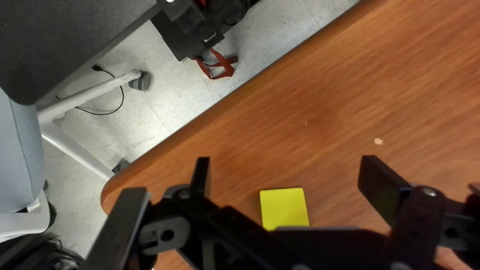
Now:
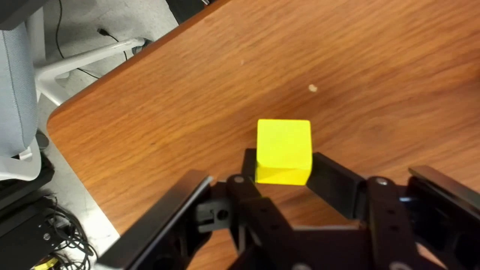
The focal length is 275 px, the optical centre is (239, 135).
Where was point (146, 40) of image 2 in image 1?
[142, 72]
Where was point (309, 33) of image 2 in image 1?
[371, 91]
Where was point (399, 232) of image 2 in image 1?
on the gripper
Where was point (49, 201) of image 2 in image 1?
[53, 245]
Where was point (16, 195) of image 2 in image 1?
[20, 245]
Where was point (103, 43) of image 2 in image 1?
[97, 79]
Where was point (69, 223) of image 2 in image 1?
[76, 265]
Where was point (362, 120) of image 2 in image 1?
[428, 167]
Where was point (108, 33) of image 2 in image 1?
[101, 69]
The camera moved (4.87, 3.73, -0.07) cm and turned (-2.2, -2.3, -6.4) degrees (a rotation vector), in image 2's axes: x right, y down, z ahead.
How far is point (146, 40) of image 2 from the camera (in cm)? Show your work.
In image 1: (142, 72)
Lens distortion: small
Corrected for the turn = (142, 72) rotated by (2.2, 2.3, 6.4) degrees = (161, 52)
Shift in x = 161 - 146 = 15 px
Pixels from centre = 161 - 239 = -78 px
Depth = (focal length * move right - pixels from centre * move ahead) / shift = (275 * 4.87 - (-78) * (-0.07)) / 15 = (1339.25 - 5.46) / 15 = 1333.79 / 15 = 88.9 cm
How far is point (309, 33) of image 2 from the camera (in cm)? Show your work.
In image 1: (371, 91)
Lens distortion: small
Corrected for the turn = (371, 91) rotated by (2.2, 2.3, 6.4) degrees = (391, 95)
Shift in x = 391 - 309 = 82 px
Pixels from centre = 391 - 239 = 152 px
Depth = (focal length * move right - pixels from centre * move ahead) / shift = (275 * 4.87 - 152 * (-0.07)) / 82 = (1339.25 - (-10.64)) / 82 = 1349.89 / 82 = 16.5 cm
